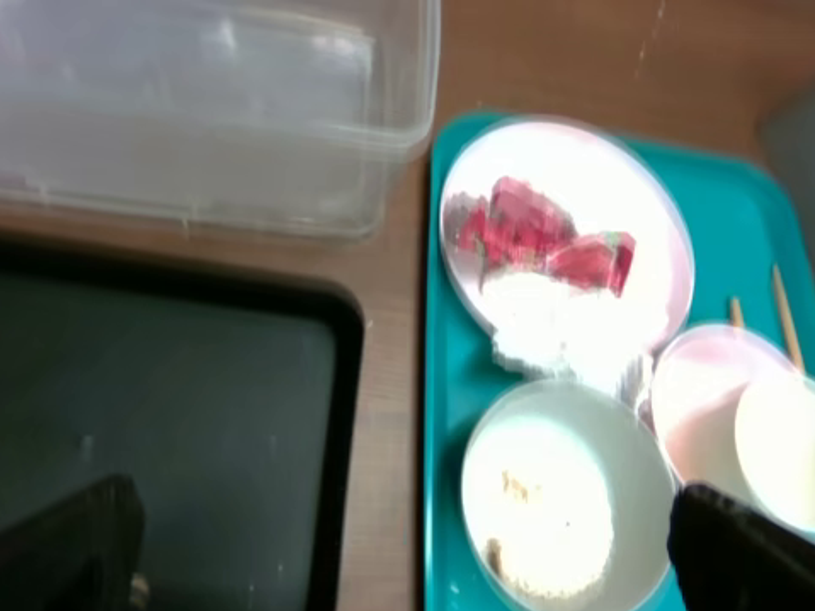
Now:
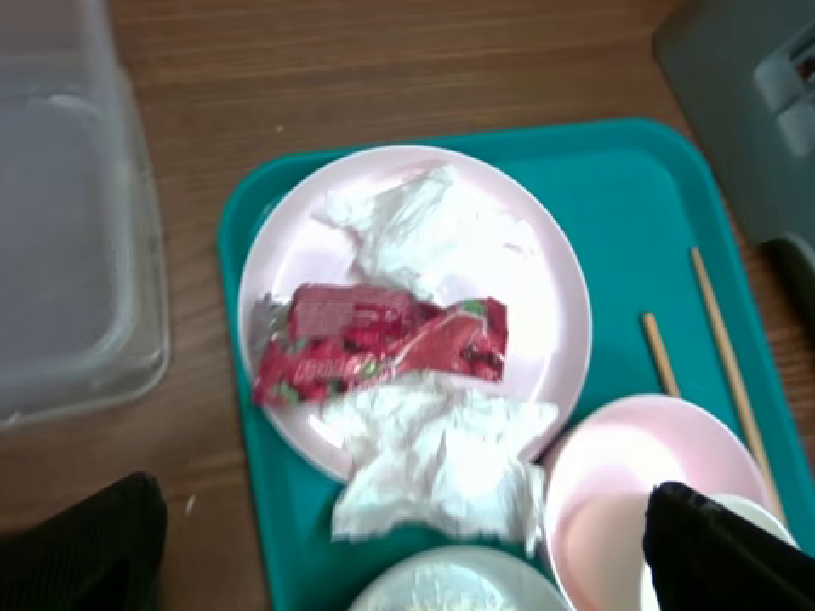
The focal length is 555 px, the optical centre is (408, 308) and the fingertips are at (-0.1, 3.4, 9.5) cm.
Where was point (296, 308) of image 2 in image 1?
[499, 188]
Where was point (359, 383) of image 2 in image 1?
[521, 263]
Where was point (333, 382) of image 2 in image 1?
[505, 254]
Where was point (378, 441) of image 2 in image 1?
[529, 306]
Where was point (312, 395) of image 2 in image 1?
[491, 255]
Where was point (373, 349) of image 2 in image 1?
[533, 246]
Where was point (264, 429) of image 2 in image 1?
[441, 282]
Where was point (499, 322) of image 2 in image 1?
[625, 259]
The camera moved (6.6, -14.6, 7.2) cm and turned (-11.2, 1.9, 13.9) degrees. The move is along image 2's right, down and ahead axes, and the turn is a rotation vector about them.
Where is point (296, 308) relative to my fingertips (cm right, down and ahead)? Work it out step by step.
In image 1: (499, 188)
Lens distortion: small
Corrected for the turn = (499, 188) rotated by (11.2, -1.9, -13.9) degrees = (439, 52)
Parallax in y = 52 - 308 = -256 px
Pixels from centre = 52 - 308 = -256 px
Depth = (focal length · move down - pixels from centre · move ahead) / parallax = (555 · (-14.6) - (-256) · 7.2) / (-256) = (-8103 - (-1843.2)) / (-256) = -6259.8 / (-256) = 24.5 cm
Right of the camera = (x - centre x) · depth / focal length = (296 - 408) · 24.5 / 555 = -4.9 cm
Down from the camera = (y - centre y) · depth / focal length = (308 - 308) · 24.5 / 555 = 0.0 cm
Offset = (right, down, depth) - fingertips = (-4.9, 0.0, 24.5) - (-0.1, 3.4, 9.5) = (-4.8, -3.4, 15.0) cm
Would the fingertips close on that exact spot? no
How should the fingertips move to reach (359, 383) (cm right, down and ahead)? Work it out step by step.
In image 1: (521, 263)
Lens distortion: small
Corrected for the turn = (521, 263) rotated by (11.2, -1.9, -13.9) degrees = (478, 127)
Parallax in y = 127 - 383 = -256 px
Pixels from centre = 127 - 308 = -181 px
Depth = (focal length · move down - pixels from centre · move ahead) / parallax = (555 · (-14.6) - (-181) · 7.2) / (-256) = (-8103 - (-1303.2)) / (-256) = -6799.8 / (-256) = 26.6 cm
Right of the camera = (x - centre x) · depth / focal length = (359 - 408) · 26.6 / 555 = -2.3 cm
Down from the camera = (y - centre y) · depth / focal length = (383 - 308) · 26.6 / 555 = 3.6 cm
Offset = (right, down, depth) - fingertips = (-2.3, 3.6, 26.6) - (-0.1, 3.4, 9.5) = (-2.2, 0.2, 17.1) cm
Would the fingertips close on that exact spot? no
